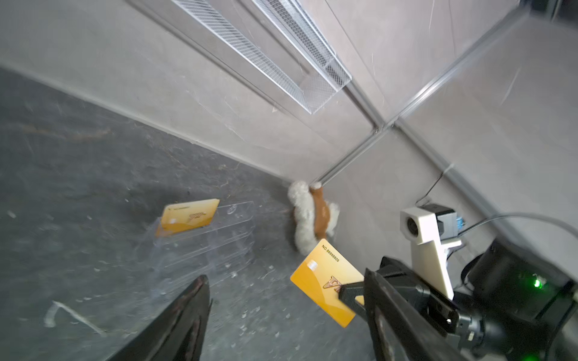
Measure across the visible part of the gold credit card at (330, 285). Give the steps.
Physical size ≈ 5.4 cm
Opposite edges: (315, 303), (350, 264)
Apparent size = sqrt((350 - 315)^2 + (303 - 264)^2) = 52 px
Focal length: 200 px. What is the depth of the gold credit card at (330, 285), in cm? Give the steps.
Depth = focal length * physical size / apparent size = 200 * 5.4 / 52 = 20.8 cm
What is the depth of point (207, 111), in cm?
57.3
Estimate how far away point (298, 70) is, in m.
0.57
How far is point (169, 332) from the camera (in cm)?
6.3
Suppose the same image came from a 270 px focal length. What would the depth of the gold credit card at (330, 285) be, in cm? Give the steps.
Depth = focal length * physical size / apparent size = 270 * 5.4 / 52 = 28.0 cm
